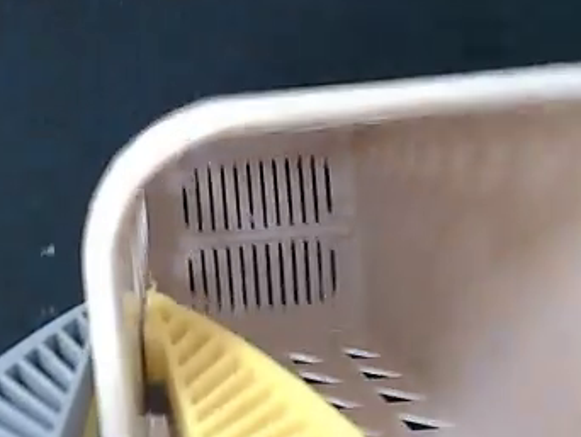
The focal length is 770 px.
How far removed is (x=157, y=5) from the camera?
24.9 centimetres

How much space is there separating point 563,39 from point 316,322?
124mm

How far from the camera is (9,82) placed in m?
0.239

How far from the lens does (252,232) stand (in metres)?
0.234

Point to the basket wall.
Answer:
[116, 230]

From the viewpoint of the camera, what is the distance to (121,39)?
246 millimetres

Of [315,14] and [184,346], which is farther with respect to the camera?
[315,14]

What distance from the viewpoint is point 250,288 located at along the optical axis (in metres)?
0.234

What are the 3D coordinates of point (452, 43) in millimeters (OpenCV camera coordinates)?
(52, -57, 262)

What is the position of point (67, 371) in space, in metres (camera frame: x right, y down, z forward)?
(-0.031, 0.021, 0.105)

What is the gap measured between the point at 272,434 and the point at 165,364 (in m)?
0.025

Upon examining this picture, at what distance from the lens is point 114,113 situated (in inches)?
9.57

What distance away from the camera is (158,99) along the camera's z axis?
246 mm

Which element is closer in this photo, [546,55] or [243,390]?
[243,390]

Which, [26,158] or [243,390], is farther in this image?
[26,158]

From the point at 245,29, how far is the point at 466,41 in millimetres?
72

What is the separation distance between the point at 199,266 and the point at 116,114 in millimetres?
57

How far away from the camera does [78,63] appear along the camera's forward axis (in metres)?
0.243
